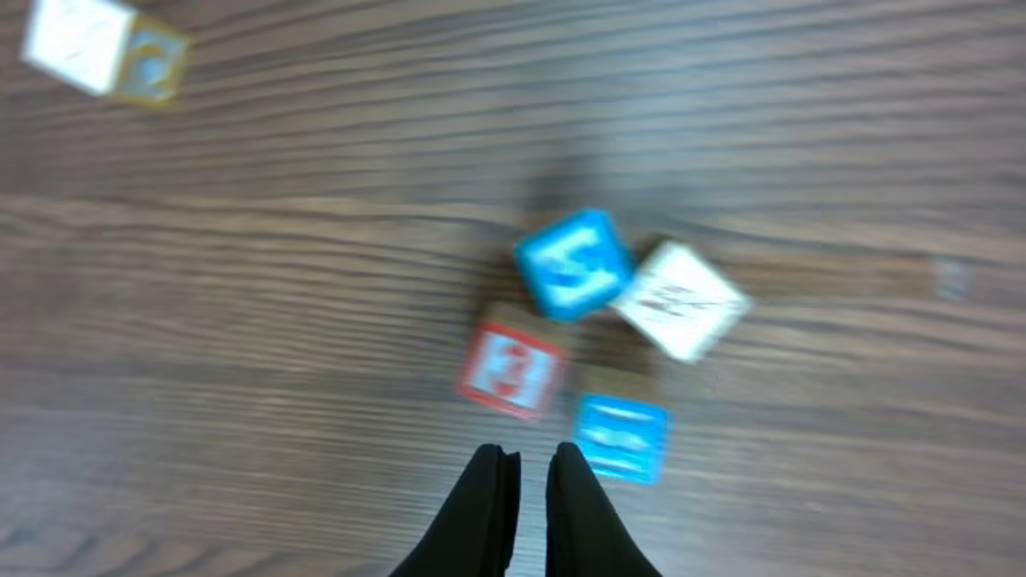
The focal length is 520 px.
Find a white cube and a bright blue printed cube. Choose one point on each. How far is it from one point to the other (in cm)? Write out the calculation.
White cube: at (682, 303), depth ≈ 17.1 cm
Bright blue printed cube: at (574, 258), depth ≈ 17.2 cm
Offset in the image plane ≈ 3.8 cm
Depth offset = 17.2 - 17.1 = 0.1 cm
Distance = sqrt(offset in the image plane^2 + depth offset^2) = sqrt(3.8^2 + 0.1^2) = 3.8 cm
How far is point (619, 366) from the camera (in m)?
0.21
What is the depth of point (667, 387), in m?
0.21
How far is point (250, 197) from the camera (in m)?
0.21
